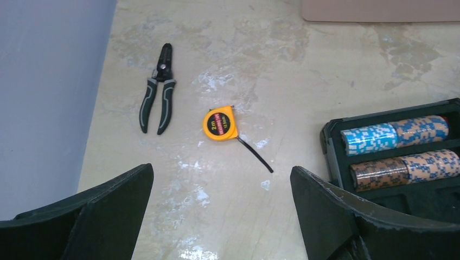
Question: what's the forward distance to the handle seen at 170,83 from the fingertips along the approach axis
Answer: In the pointing direction, the distance still to close between the jaws and the handle seen at 170,83 is 27.2 cm.

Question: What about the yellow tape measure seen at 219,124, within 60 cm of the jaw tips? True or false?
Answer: true

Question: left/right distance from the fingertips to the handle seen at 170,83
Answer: Measured left/right from the fingertips, the handle seen at 170,83 sits 10.9 cm to the left.

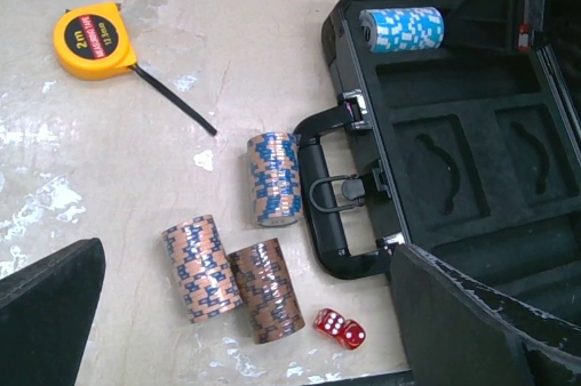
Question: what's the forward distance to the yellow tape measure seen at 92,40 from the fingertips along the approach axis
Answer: In the pointing direction, the distance still to close between the jaws and the yellow tape measure seen at 92,40 is 24.9 cm.

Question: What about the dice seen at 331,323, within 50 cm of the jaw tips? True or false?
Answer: true

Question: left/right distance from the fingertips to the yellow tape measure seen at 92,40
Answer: Measured left/right from the fingertips, the yellow tape measure seen at 92,40 sits 13.3 cm to the left.

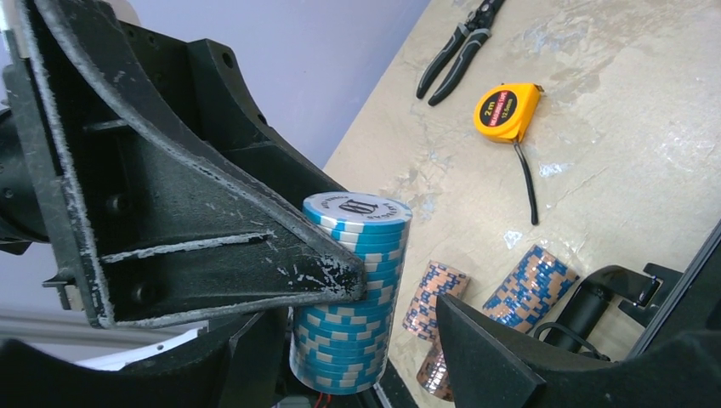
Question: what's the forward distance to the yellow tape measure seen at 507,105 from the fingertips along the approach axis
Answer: In the pointing direction, the distance still to close between the jaws and the yellow tape measure seen at 507,105 is 24.7 cm.

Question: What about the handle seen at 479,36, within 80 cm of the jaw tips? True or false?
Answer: true

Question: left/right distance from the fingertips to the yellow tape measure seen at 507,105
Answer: Measured left/right from the fingertips, the yellow tape measure seen at 507,105 sits 14.2 cm to the right.

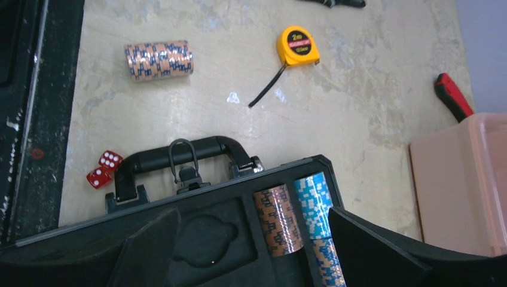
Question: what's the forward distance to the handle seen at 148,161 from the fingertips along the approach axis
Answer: In the pointing direction, the distance still to close between the jaws and the handle seen at 148,161 is 11.0 cm.

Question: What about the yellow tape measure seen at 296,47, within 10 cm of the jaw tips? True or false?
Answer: false

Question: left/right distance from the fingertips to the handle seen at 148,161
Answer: Measured left/right from the fingertips, the handle seen at 148,161 sits 11.2 cm to the left.

